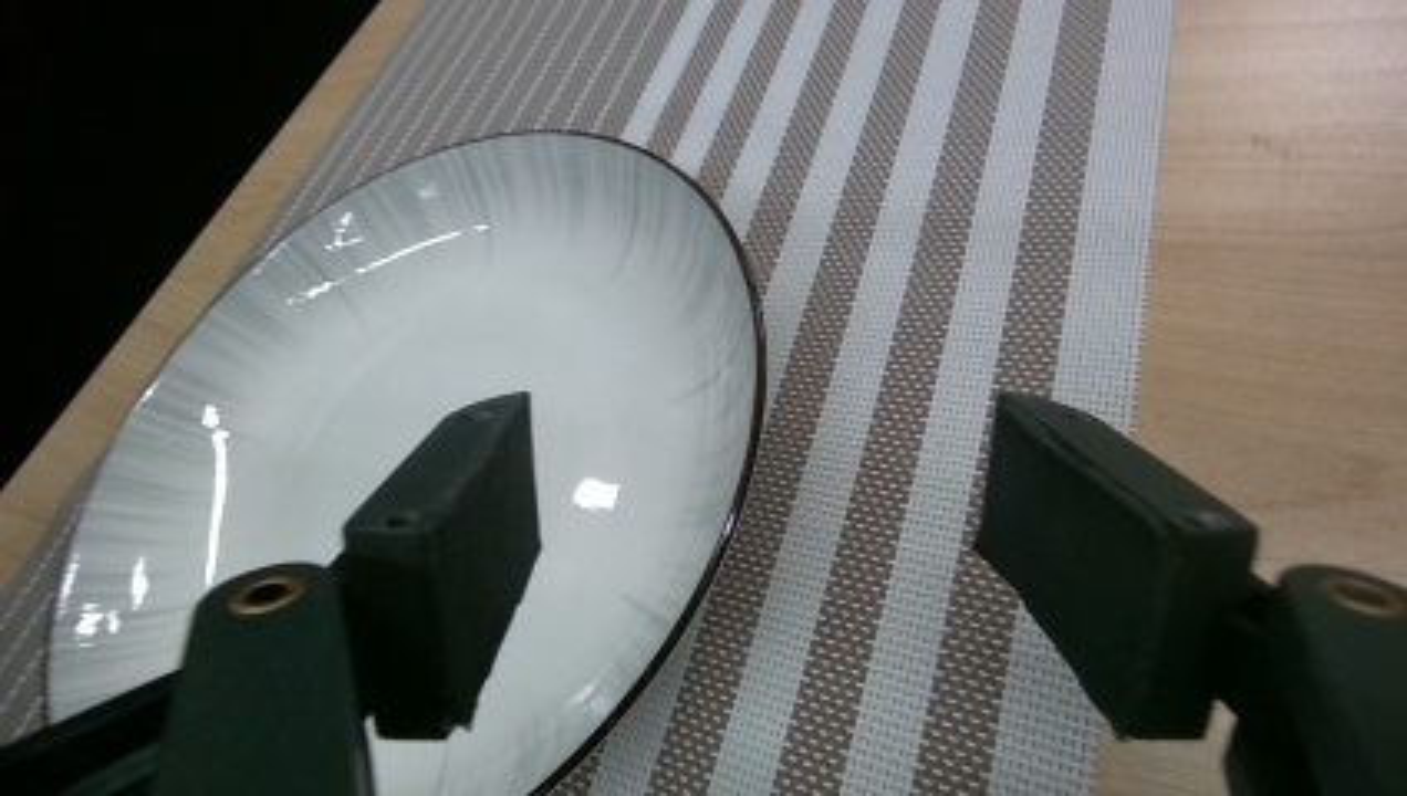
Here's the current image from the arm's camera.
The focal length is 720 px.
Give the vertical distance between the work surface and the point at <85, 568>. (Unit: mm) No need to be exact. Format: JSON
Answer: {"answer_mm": 30}
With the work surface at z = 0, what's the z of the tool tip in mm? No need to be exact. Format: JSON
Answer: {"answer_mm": 43}
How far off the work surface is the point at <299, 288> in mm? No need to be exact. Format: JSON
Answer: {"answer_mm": 23}
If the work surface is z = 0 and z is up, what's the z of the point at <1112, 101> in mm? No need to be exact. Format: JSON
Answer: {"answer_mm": 0}
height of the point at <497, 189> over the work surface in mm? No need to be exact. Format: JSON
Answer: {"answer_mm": 22}
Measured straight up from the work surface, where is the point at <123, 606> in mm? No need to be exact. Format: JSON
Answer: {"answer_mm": 22}
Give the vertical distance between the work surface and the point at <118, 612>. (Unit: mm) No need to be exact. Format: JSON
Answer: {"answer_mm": 23}
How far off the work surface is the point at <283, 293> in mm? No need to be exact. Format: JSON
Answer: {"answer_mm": 24}
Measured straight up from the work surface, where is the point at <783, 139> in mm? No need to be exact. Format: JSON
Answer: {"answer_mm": 0}
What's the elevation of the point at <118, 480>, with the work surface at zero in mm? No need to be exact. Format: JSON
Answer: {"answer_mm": 29}
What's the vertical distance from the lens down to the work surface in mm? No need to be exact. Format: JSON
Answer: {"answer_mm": 141}
